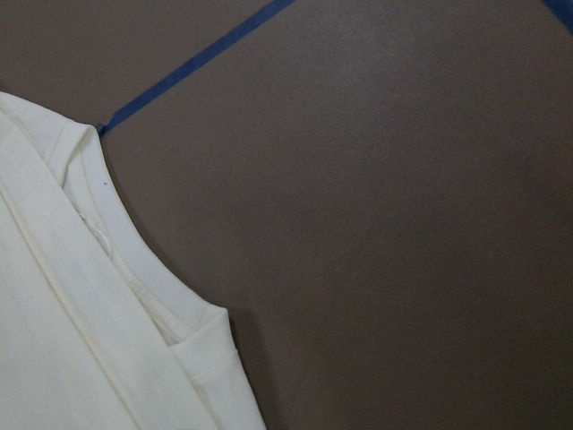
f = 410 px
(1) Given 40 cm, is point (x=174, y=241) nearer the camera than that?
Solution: Yep.
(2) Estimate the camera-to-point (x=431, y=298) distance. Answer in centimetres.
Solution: About 20.4 cm.
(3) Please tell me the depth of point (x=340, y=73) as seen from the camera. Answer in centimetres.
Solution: About 24.2 cm.
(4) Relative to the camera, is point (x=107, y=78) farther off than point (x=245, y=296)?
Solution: Yep.
